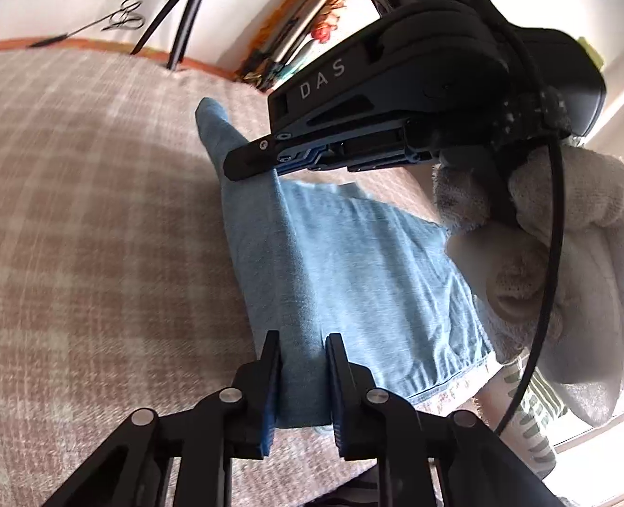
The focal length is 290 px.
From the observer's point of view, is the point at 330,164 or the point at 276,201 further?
the point at 330,164

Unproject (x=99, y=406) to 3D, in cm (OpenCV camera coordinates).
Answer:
(-10.7, 7.6, 10.1)

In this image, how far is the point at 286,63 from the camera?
46.0cm

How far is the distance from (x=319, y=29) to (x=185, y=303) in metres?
0.518

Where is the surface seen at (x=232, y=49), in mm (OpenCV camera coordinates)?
(-153, -410, 455)

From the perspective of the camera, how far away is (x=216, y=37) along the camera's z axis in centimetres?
42.2

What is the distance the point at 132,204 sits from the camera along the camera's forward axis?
0.189 meters

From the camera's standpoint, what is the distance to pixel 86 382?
105 mm

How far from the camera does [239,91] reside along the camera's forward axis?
0.441m

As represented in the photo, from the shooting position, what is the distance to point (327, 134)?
128mm

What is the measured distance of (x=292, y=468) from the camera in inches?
5.80

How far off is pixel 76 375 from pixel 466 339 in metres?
0.420

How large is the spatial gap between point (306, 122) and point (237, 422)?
0.381ft

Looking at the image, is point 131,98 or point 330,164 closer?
point 330,164

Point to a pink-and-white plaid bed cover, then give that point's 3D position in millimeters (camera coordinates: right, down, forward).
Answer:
(68, 208), at (-173, -35, 151)

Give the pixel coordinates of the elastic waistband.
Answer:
(435, 379)

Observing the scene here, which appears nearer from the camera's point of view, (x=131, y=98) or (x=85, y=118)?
(x=85, y=118)

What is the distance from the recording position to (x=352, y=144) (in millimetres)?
164

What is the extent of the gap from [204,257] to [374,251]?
0.200 meters
